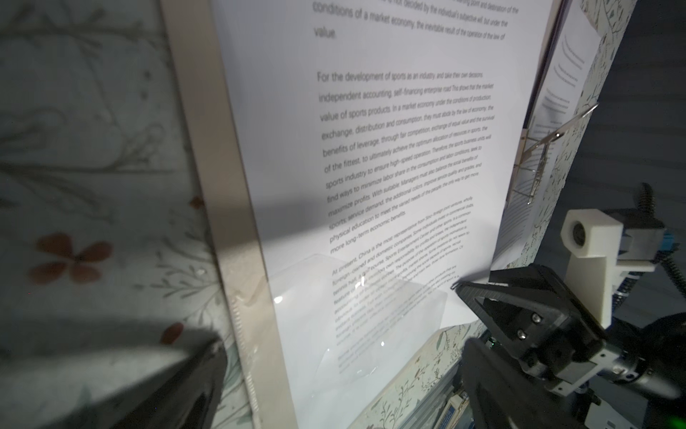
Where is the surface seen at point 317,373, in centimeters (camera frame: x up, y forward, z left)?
(-8.7, 14.0, 1.5)

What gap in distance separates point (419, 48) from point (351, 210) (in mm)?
77

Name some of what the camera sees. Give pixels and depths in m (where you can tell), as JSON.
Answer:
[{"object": "folder", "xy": [219, 193], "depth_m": 0.076}, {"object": "shiny metal clip", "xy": [534, 156]}]

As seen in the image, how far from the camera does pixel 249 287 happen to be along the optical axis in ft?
0.306

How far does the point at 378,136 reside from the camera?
0.113 meters

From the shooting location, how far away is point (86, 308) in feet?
0.211

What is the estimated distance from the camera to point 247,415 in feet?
0.376

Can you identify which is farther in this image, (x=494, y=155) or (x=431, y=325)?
(x=431, y=325)

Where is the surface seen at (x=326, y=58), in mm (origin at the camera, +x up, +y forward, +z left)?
(52, 85, 6)

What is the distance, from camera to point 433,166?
0.150 m

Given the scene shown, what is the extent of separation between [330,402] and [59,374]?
140 mm

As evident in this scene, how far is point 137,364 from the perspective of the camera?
0.251ft

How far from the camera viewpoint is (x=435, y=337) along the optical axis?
26.7cm

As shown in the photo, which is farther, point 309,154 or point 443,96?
point 443,96

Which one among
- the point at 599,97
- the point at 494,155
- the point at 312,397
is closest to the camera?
the point at 312,397

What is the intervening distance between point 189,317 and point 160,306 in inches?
0.40

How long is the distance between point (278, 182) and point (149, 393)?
0.081m

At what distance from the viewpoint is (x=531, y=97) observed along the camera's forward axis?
0.748 ft
